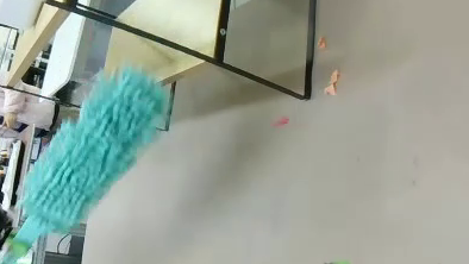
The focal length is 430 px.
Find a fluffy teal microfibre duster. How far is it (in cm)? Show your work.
Pixel: (92, 151)
Opposite edges: (47, 148), (104, 194)
Apparent span = √((104 − 47)² + (194 − 148)²) = 73 px
Actual span ≈ 10.2 cm
Depth = focal length × actual span ÷ apparent span = 430 × 10.2 ÷ 73 = 60.1 cm
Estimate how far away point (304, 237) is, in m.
0.52
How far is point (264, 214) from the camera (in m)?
0.59
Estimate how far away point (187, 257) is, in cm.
73.2
